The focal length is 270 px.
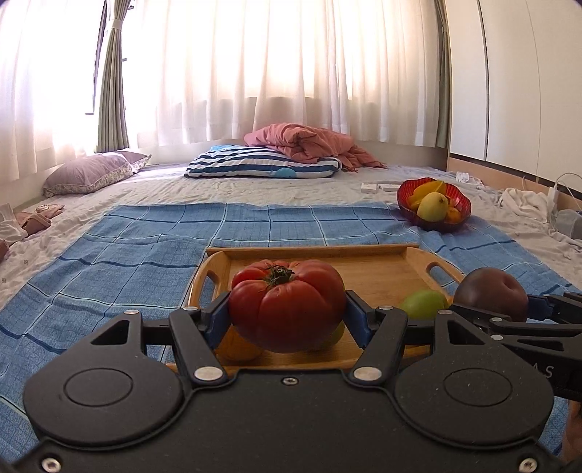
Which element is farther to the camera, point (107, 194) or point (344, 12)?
point (344, 12)

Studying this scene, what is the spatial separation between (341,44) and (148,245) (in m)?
1.662

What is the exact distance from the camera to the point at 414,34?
1418 millimetres

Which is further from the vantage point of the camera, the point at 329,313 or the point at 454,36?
the point at 454,36

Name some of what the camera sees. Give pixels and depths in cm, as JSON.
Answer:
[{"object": "wooden tray", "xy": [386, 271], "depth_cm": 40.5}, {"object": "large red ribbed tomato", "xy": [287, 304], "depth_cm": 11.9}]

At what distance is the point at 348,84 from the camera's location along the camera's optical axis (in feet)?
5.075

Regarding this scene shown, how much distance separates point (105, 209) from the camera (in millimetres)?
728

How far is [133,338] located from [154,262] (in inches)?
14.97

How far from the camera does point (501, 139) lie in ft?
3.476

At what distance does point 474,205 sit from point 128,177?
1623 millimetres

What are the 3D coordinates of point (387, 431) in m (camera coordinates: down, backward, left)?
(0.040, -0.040, -0.019)

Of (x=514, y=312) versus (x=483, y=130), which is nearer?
(x=514, y=312)

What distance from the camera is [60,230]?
514 millimetres

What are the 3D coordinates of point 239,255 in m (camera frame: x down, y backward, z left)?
(0.042, -0.430, 0.082)

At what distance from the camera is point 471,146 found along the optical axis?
4.306ft

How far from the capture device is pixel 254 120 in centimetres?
158.0

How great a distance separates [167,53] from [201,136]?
2.060 feet

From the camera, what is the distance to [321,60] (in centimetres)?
147.6
